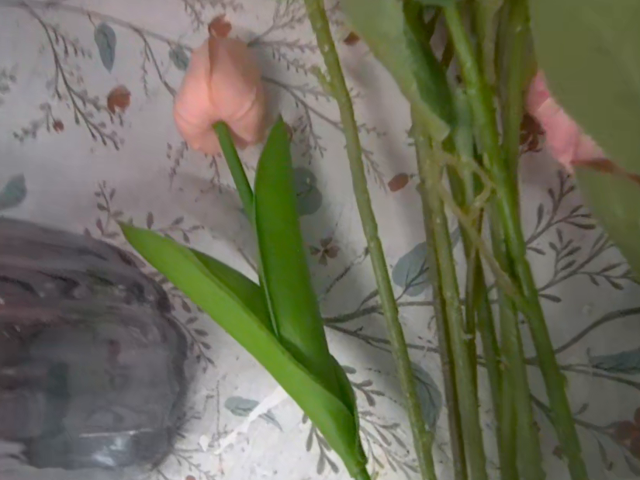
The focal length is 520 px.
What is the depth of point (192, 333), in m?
0.208
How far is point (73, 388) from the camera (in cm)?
14.2
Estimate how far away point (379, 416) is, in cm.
19.0
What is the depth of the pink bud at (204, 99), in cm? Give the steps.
True size ≈ 3.3 cm
Edges: (173, 112), (261, 77)
Size in pixels = sqrt((261 - 173)^2 + (112 - 77)^2) = 95 px
Depth = focal length * true size / size in pixels = 520 * 3.3 / 95 = 18.1 cm
